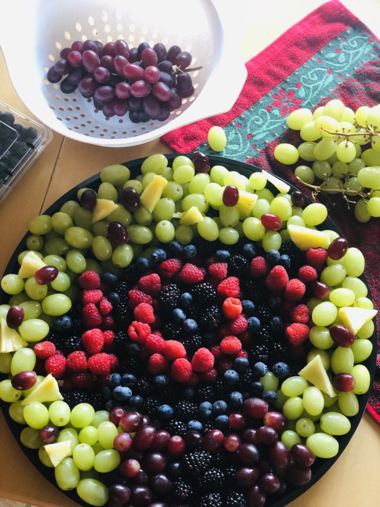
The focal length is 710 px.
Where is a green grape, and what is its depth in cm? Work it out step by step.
Pixel: (67, 473)
Edges: (67, 458), (67, 488)
Size in pixels = 488 - 458 = 30 px
Actual size ~ 2.5 cm
Depth = focal length * actual size / size in pixels = 710 * 2.5 / 30 = 59.2 cm
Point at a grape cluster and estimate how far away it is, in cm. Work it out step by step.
Pixel: (126, 77)
Edges: (50, 67), (193, 86)
Size in pixels = sqrt((193 - 50)**2 + (86 - 67)**2) = 144 px
Actual size ~ 13.1 cm
Depth = focal length * actual size / size in pixels = 710 * 13.1 / 144 = 64.6 cm
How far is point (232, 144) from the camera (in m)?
0.72
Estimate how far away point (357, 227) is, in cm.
69.5
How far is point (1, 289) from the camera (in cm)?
62.2
